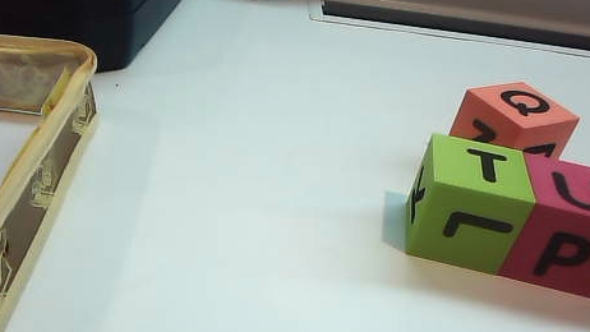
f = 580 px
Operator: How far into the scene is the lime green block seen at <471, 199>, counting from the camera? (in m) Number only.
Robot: 0.29
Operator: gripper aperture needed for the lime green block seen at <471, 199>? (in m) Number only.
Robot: 0.06
